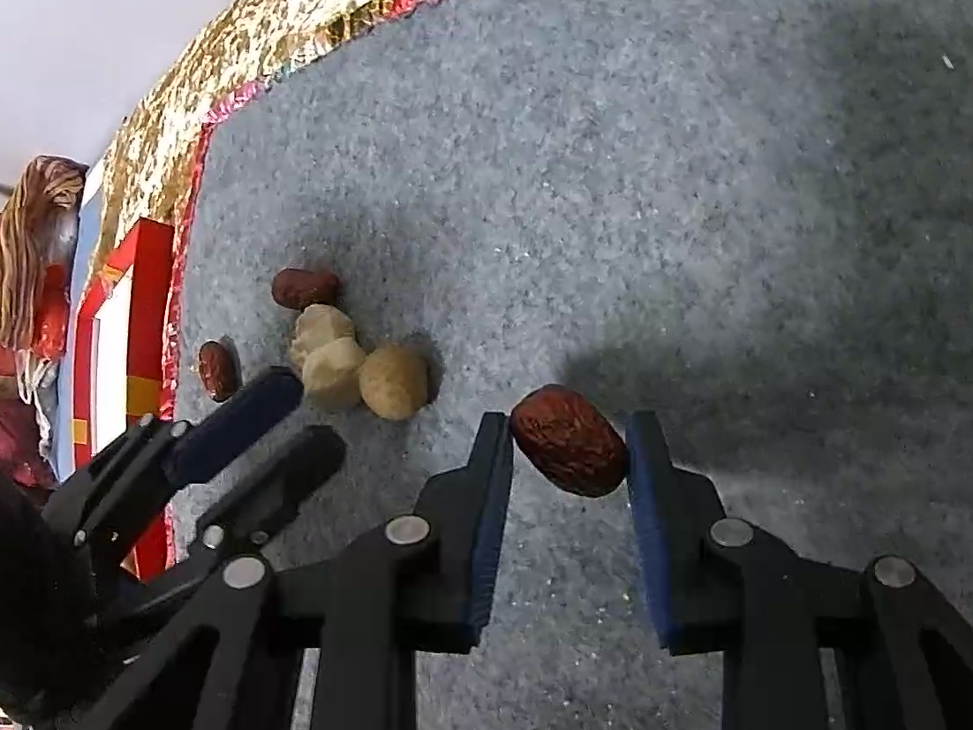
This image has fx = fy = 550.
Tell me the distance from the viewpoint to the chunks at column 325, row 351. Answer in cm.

I'd say 17.3 cm.

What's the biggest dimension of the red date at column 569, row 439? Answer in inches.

Roughly 1.1 in.

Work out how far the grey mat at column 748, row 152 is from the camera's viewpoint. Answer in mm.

I'd estimate 119 mm.

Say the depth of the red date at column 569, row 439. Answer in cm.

I'd estimate 10.7 cm.

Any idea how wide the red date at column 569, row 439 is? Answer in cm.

Around 1.8 cm across.

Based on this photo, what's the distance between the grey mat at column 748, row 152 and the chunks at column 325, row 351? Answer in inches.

It's about 5.7 in.

